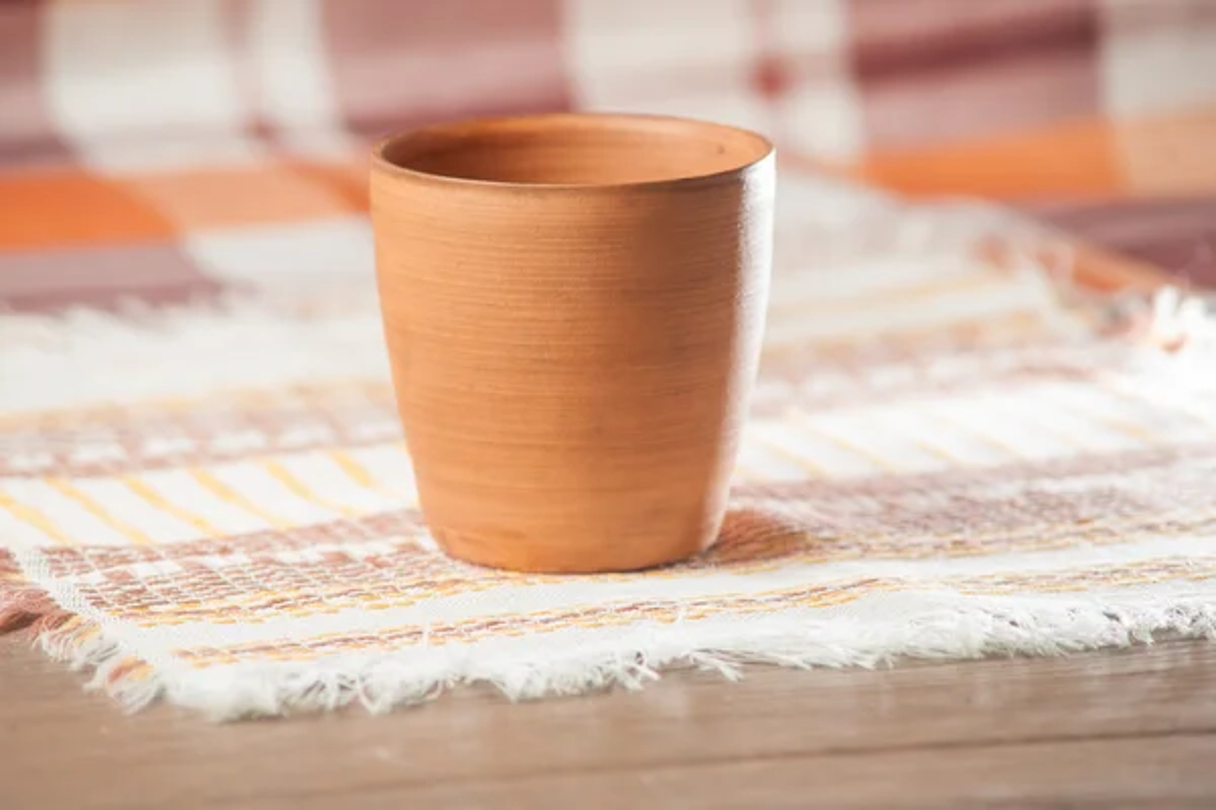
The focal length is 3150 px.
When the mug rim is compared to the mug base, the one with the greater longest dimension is the mug rim.
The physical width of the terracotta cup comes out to 3.1 in.
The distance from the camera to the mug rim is 28.1 in.
